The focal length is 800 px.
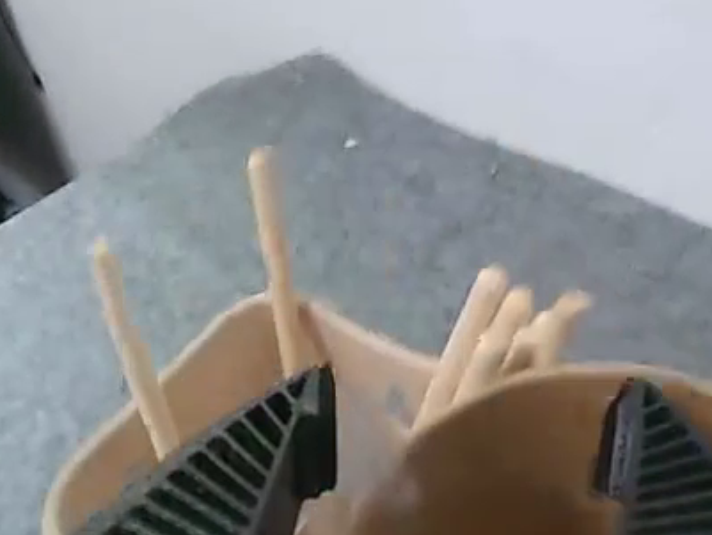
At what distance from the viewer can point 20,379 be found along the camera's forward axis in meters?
0.420

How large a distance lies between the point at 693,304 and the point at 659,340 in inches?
1.08

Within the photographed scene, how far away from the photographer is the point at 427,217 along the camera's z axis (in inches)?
17.86

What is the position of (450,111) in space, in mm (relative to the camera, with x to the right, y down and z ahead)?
(58, -96, 487)

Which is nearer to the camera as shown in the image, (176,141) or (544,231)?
(544,231)

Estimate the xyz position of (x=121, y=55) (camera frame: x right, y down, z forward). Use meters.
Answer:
(-0.221, -0.200, 0.760)

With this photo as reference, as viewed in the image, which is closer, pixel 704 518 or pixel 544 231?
pixel 704 518

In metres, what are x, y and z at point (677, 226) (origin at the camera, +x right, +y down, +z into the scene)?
(0.168, -0.021, 0.411)

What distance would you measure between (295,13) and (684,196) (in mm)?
286

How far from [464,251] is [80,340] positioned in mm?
208

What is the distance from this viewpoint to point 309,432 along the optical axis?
113 millimetres

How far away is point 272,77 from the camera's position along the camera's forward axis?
0.579 meters

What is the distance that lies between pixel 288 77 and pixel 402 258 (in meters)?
0.206

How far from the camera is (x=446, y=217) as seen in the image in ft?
1.479

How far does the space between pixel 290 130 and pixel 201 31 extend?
0.163 meters

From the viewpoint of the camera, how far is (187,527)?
0.297ft

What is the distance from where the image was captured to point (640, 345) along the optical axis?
1.207ft

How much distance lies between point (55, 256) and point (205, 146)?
119 millimetres

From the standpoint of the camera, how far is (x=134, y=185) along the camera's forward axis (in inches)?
20.48

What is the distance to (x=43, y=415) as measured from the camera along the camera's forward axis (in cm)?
40.1

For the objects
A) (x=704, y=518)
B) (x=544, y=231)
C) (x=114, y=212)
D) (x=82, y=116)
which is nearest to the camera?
(x=704, y=518)

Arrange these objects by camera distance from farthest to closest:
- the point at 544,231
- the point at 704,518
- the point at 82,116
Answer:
the point at 82,116
the point at 544,231
the point at 704,518
